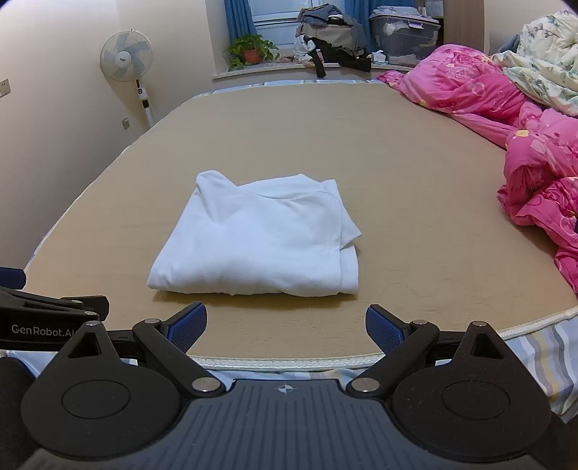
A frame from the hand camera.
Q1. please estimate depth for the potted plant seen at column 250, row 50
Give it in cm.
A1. approx. 206.7 centimeters

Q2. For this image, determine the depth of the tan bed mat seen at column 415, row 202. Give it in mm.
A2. approx. 514 millimeters

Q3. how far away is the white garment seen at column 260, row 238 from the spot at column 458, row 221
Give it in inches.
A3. approx. 15.5 inches

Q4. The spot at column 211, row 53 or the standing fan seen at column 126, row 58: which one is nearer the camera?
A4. the standing fan seen at column 126, row 58

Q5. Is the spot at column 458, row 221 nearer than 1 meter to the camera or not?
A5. yes

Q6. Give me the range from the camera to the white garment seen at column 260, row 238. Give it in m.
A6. approx. 0.416 meters

